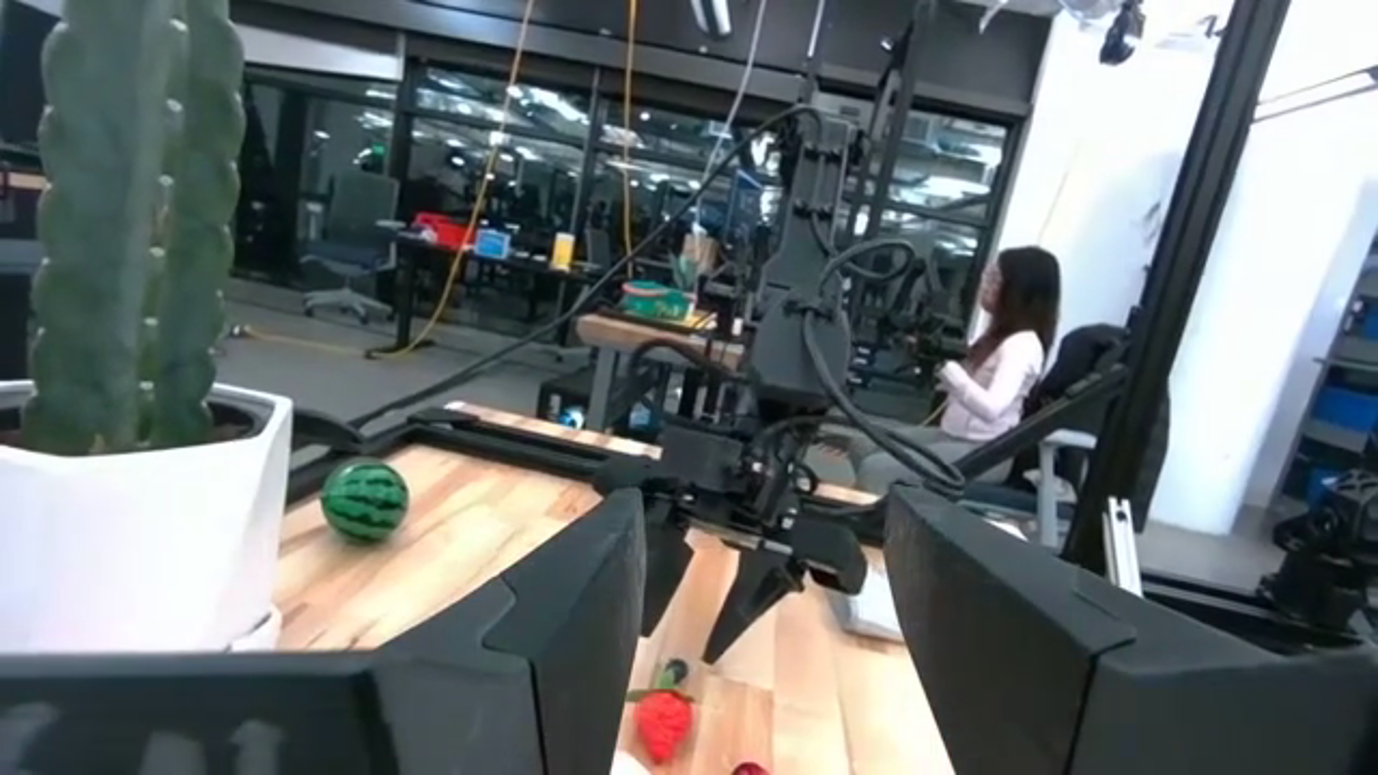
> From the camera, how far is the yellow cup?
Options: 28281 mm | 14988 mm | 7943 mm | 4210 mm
4210 mm
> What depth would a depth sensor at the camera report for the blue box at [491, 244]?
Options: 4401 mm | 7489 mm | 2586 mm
4401 mm
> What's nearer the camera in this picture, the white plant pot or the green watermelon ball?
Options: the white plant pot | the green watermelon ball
the white plant pot
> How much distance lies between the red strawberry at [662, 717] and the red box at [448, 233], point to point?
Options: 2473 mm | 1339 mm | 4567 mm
4567 mm
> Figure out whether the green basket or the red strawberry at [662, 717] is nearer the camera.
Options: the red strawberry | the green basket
the red strawberry
